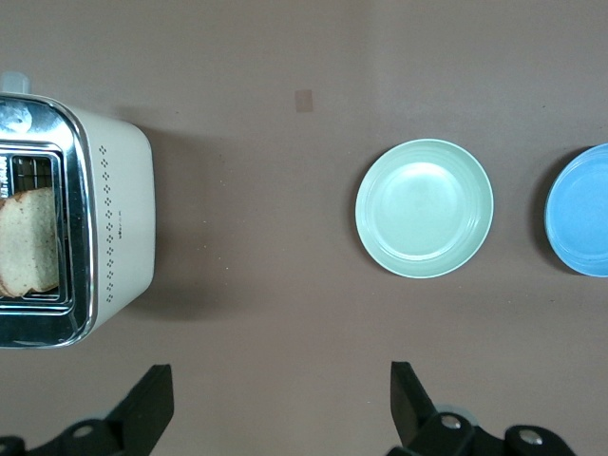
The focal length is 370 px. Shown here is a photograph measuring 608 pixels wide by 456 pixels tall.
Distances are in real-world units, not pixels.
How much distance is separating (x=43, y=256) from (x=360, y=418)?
504 millimetres

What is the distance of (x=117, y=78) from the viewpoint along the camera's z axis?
0.501 metres

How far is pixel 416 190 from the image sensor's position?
0.533 m

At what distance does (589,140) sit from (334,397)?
21.56 inches

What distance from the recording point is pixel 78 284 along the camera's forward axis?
363mm

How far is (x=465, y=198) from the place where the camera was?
1.755ft

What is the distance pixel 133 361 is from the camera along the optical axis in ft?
1.859

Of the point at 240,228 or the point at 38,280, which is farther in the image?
the point at 240,228

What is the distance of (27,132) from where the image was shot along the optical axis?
333mm

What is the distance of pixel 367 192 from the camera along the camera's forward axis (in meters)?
0.524

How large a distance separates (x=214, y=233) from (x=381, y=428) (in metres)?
0.416

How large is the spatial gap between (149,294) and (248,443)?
29.1cm

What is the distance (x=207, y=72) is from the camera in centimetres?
50.4

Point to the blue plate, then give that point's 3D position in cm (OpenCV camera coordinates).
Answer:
(581, 212), at (41.0, -2.9, 54.4)

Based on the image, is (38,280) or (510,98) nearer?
(38,280)

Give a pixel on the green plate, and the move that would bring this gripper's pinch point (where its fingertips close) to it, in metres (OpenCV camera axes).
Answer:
[425,208], offset (0.183, -0.097, 0.373)

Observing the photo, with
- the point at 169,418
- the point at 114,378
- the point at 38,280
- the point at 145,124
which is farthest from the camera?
the point at 114,378

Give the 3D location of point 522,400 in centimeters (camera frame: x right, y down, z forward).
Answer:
(35.3, 27.7, 59.9)

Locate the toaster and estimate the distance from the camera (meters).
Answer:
(119, 218), 0.406 meters

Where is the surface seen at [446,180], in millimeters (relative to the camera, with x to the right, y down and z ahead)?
(201, -75, 531)
